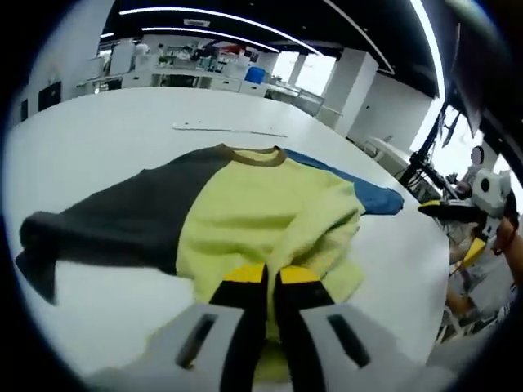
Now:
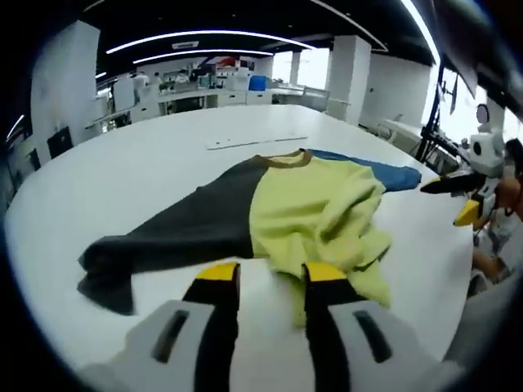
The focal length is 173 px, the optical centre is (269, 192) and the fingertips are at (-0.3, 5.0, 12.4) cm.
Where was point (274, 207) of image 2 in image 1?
[222, 212]
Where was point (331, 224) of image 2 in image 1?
[296, 251]
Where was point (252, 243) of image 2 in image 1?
[177, 256]
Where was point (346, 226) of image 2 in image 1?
[314, 258]
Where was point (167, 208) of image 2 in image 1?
[105, 189]
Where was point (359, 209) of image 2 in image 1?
[335, 236]
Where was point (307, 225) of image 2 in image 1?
[255, 247]
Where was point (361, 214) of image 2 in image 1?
[336, 244]
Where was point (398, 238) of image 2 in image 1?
[372, 270]
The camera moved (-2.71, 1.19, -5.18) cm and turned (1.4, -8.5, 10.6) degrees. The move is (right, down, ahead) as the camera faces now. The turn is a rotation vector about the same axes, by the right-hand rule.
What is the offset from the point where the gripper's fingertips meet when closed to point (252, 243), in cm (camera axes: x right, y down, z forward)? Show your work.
In image 1: (177, 256)
Lens distortion: too large to triangulate
Estimated depth ≈ 18.3 cm
Right of the camera ≈ -1.9 cm
Down from the camera ≈ 5.6 cm
Offset = (right, down, depth) - fingertips = (-1.9, 5.6, 18.3) - (-0.3, 5.0, 12.4) = (-1.6, 0.6, 5.9) cm
Would closing now pinch that exact spot? no
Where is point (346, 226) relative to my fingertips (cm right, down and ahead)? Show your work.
In image 1: (314, 258)
Lens distortion: small
With the camera's turn undone = (314, 258) rotated by (-1.4, 8.5, -10.6) degrees = (356, 254)
Parallax in y = 254 - 226 = 28 px
Pixels from centre = 254 - 192 = 62 px
Depth = (focal length * move down - pixels from centre * move ahead) / parallax = (173 * 1.19 - 62 * (-5.18)) / 28 = (205.87 - (-321.16)) / 28 = 527.03 / 28 = 18.8 cm
Right of the camera ≈ 9.1 cm
Down from the camera ≈ 4.1 cm
Offset = (right, down, depth) - fingertips = (9.1, 4.1, 18.8) - (-0.3, 5.0, 12.4) = (9.4, -0.9, 6.4) cm
Would closing now pinch that exact spot? no
